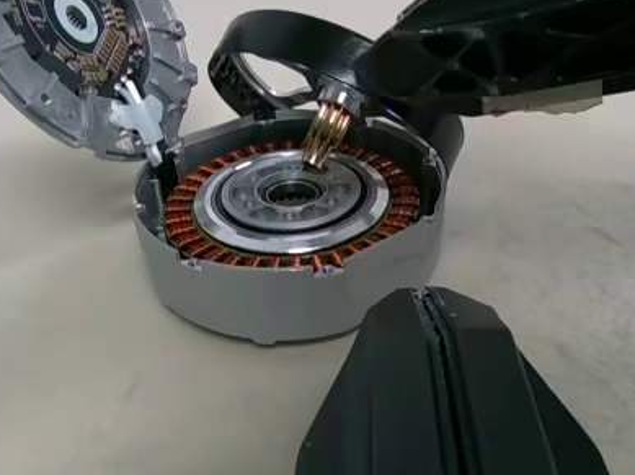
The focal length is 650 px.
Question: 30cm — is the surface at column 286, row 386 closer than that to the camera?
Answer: Yes.

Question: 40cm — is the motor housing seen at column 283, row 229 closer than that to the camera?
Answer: Yes.

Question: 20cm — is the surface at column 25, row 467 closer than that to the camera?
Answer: Yes.

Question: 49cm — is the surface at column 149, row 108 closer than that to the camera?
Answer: Yes.

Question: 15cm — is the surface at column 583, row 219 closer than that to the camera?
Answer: No.

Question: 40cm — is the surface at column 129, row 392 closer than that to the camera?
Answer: Yes.

